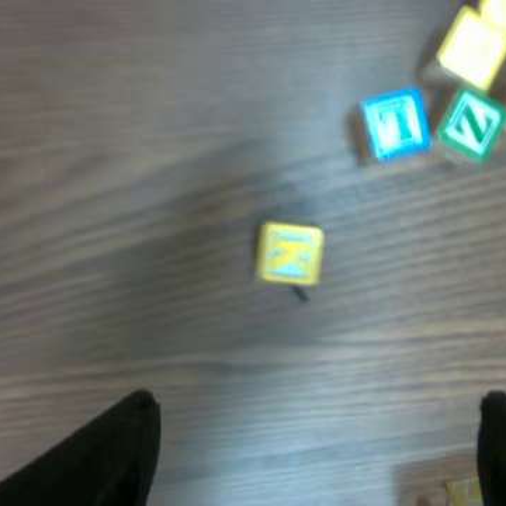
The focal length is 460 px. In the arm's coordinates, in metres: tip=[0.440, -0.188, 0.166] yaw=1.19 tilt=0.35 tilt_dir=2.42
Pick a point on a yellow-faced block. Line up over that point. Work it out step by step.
Yellow-faced block: at (290, 248)
Spot straight below the gripper: (277, 284)
Error right in the image ~ 0.006 m
Error up in the image ~ 0.019 m
Image right, in the arm's axes = (cos(yaw), sin(yaw)) = (cos(1.19), sin(1.19)) = (0.372, 0.928)
Image up, in the arm's axes = (-sin(yaw), cos(yaw)) = (-0.928, 0.372)
Move = error right * image right + error up * image up = 0.006 * (0.372, 0.928) + 0.019 * (-0.928, 0.372) = (-0.015, 0.013) m
New position = tip + move = (0.440, -0.188) + (-0.015, 0.013) = (0.425, -0.175) m
Distance to move = sqrt((-0.015)**2 + 0.013**2) = 0.01985 m
Lined up to begin with (within 0.02 m)? 0.01985 < 0.02, so yes
